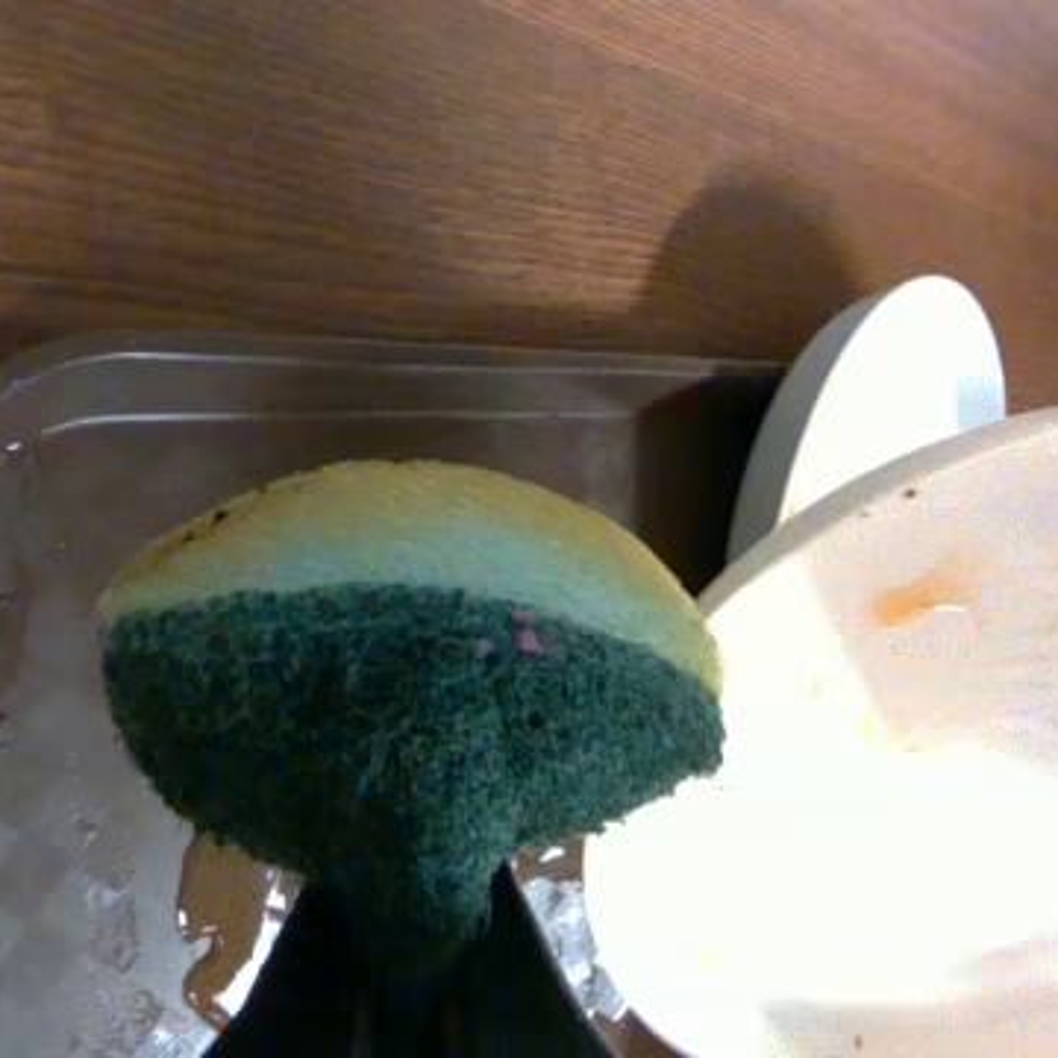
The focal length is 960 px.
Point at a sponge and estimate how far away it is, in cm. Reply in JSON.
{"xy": [412, 656], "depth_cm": 7.9}
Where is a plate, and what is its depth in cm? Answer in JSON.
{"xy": [1009, 856], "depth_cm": 23.8}
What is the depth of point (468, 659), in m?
0.080
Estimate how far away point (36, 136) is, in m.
0.169
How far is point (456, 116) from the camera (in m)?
0.233
